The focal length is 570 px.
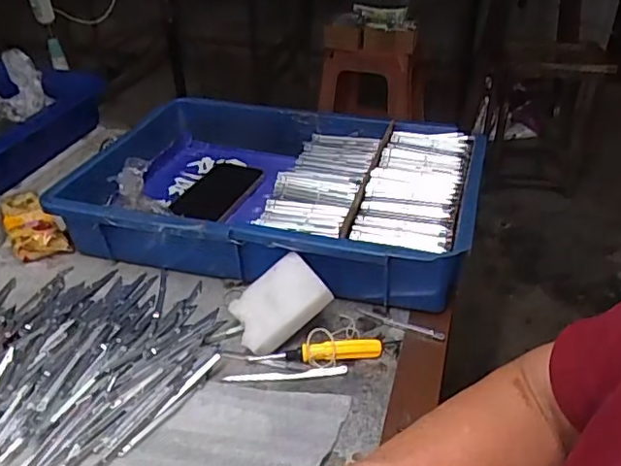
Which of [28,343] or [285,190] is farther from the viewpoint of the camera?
[285,190]

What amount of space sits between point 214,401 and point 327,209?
231 millimetres

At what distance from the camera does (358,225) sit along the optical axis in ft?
1.80

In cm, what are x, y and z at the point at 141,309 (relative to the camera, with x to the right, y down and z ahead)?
(-16.1, 7.3, 56.0)

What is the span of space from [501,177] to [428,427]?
4.930ft

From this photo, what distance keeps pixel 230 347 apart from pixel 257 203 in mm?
224

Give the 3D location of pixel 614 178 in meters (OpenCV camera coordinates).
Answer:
(0.951, -0.172, 1.739)

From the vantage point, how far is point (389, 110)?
198.8 centimetres

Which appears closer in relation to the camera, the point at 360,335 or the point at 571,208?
the point at 360,335

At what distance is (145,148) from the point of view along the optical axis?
2.390 ft

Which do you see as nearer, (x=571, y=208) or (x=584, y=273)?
(x=584, y=273)

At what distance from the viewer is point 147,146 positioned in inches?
29.09

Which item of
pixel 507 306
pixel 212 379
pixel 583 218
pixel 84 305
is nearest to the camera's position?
pixel 212 379

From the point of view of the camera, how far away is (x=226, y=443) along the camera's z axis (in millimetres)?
434

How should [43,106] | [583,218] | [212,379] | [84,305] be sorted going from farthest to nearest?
[583,218]
[43,106]
[84,305]
[212,379]

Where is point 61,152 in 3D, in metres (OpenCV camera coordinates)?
(-0.342, -0.110, 0.818)

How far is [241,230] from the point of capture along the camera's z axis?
0.53m

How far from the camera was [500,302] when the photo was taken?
1.42 metres

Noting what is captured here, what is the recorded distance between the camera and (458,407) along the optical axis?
345 millimetres

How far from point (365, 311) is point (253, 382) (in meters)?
0.13

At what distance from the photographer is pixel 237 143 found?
0.80 metres

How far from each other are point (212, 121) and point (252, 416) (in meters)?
0.45

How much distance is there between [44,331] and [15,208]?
21.5 centimetres
